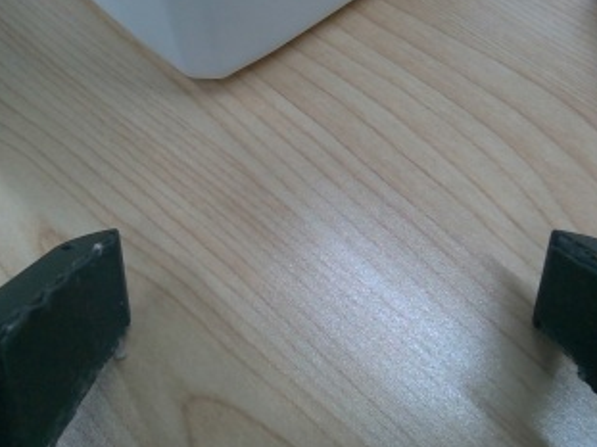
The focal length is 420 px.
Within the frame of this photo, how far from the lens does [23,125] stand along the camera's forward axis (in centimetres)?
12.2

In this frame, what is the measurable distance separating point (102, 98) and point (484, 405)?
0.432 ft

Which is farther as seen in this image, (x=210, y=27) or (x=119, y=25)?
(x=119, y=25)

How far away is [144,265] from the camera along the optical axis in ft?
0.338

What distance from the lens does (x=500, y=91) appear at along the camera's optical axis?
5.03 inches

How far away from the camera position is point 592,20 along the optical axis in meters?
0.142

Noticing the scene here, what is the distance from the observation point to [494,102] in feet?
0.413

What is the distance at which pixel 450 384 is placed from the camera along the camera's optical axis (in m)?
0.091

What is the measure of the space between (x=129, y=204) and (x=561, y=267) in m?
0.100

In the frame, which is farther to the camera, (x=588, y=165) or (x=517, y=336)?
(x=588, y=165)

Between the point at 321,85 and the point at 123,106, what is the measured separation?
0.199 ft

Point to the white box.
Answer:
(214,29)

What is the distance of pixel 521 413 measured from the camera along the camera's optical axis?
8.9cm

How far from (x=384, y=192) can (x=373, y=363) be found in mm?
44

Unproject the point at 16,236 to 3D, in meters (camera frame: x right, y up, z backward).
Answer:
(-0.073, -0.003, -0.106)

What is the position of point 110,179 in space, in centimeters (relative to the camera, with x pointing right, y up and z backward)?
(-5.2, 1.2, -11.4)

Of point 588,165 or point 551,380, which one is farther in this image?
point 588,165

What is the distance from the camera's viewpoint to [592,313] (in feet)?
0.233
